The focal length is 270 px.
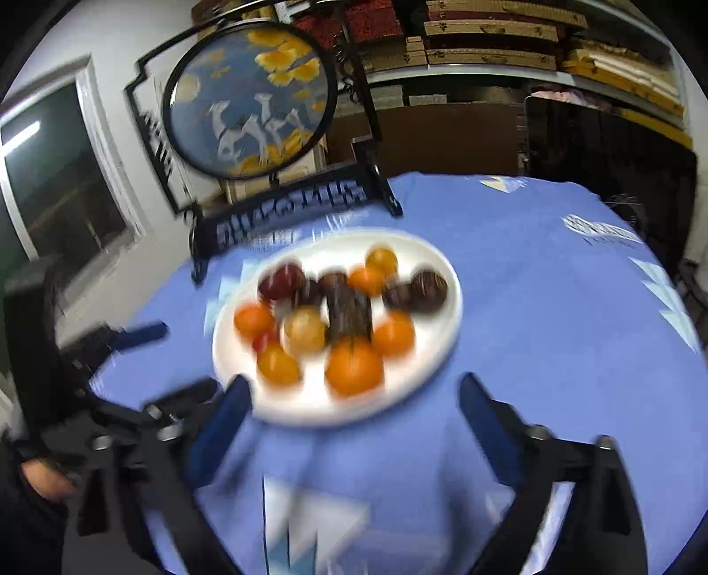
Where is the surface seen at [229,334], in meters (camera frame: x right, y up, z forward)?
(-0.139, -0.037, 0.276)

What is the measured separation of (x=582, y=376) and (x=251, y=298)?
366mm

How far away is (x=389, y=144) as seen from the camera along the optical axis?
1.031m

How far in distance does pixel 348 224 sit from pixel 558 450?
45.1 centimetres

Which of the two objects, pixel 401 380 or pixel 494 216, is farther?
pixel 494 216

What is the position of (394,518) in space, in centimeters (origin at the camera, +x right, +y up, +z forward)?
(2.6, -14.7, 14.0)

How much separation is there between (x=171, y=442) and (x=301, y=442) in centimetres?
15.5

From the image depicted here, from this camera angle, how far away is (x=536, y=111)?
0.641m

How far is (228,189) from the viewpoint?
1341mm

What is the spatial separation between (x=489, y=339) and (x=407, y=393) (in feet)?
0.299

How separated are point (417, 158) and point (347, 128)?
340 millimetres

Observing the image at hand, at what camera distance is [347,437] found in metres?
0.194

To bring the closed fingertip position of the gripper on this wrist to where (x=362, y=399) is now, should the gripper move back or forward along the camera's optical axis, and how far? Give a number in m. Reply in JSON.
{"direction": "forward", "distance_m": 0.050}

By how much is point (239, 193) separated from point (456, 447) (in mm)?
1553

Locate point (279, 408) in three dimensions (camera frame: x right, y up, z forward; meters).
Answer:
(-0.056, -0.078, 0.184)

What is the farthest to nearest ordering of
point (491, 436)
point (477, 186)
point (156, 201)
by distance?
point (156, 201), point (477, 186), point (491, 436)

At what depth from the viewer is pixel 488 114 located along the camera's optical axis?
78.6 centimetres

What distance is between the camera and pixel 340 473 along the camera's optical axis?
0.566 ft

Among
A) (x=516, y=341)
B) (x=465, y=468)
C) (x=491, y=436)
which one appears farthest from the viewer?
(x=516, y=341)

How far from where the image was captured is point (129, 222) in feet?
3.186

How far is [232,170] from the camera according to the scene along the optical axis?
15.90 inches

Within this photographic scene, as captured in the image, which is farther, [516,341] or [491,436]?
[516,341]

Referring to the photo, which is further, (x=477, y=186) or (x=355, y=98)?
(x=477, y=186)

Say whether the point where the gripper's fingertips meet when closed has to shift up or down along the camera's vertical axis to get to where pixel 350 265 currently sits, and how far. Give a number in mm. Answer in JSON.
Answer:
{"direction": "up", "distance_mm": 82}

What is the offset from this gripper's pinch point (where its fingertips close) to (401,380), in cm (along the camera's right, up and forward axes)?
(3.1, -2.0, 5.8)

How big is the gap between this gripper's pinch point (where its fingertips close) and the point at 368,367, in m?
0.062

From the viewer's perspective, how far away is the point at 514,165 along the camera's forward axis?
2.872 feet
